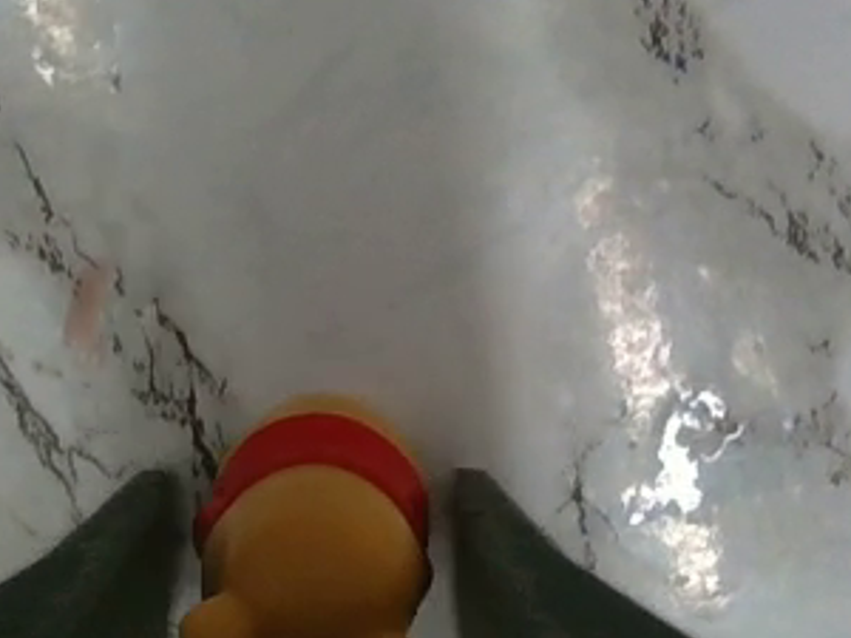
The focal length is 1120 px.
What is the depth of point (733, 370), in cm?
14.7
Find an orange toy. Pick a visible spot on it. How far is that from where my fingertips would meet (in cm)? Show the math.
Where the fingertips would meet: pixel (311, 496), depth ≈ 14.9 cm
Orange toy: pixel (313, 525), depth ≈ 11.2 cm
Ahead = object depth - fingertip depth = 11.2 - 14.9 = -3.7 cm
Right of the fingertips ≈ 0.2 cm
Down from the fingertips ≈ -0.2 cm
Total distance = sqrt(ahead^2 + right^2 + down^2) = sqrt((-3.7)^2 + 0.2^2 + (-0.2)^2) = 3.7 cm
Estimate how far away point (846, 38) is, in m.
0.134
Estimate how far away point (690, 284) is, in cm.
14.3
